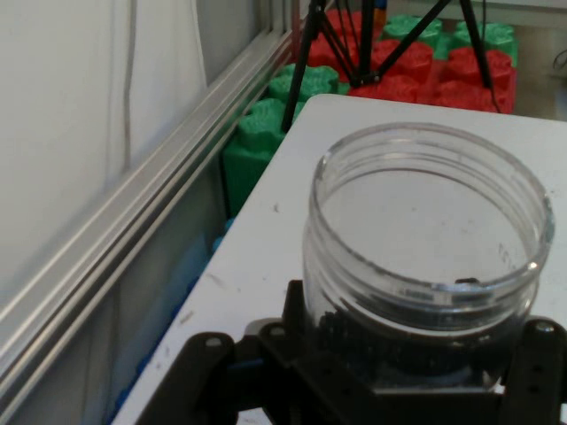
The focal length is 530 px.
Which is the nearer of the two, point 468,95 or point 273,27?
point 468,95

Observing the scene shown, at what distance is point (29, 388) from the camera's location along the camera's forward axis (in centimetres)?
50.1

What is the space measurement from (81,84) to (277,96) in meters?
0.406

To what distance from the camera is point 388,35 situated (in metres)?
1.152

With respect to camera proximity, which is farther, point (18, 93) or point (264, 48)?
point (264, 48)

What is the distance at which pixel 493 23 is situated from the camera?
116.6 cm

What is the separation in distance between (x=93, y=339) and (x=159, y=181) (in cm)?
23.6

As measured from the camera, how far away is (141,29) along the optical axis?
0.728 metres

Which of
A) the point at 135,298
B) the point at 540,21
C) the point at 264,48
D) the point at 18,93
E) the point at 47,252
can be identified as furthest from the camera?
the point at 540,21

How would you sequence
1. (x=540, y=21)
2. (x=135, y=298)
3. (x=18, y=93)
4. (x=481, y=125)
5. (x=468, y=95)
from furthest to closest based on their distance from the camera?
1. (x=540, y=21)
2. (x=468, y=95)
3. (x=135, y=298)
4. (x=481, y=125)
5. (x=18, y=93)

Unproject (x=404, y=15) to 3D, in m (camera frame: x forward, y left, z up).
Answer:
(1.230, -0.275, 0.450)

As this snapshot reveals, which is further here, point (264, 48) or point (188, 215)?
point (264, 48)

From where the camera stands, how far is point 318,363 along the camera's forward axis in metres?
0.115

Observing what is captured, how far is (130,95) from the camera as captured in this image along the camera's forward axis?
0.731 meters

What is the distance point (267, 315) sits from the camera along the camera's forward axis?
0.504 metres

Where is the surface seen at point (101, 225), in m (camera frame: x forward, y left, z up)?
(0.630, 0.213, -0.015)

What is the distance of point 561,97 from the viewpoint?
1.853 metres

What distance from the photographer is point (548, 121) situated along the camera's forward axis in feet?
2.440

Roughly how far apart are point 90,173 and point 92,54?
0.145 m

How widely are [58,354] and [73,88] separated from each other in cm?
30.0

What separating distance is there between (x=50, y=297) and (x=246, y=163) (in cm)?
42.0

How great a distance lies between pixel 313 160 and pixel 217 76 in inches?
13.58

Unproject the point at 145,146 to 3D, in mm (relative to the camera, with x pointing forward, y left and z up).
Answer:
(778, 199, 96)
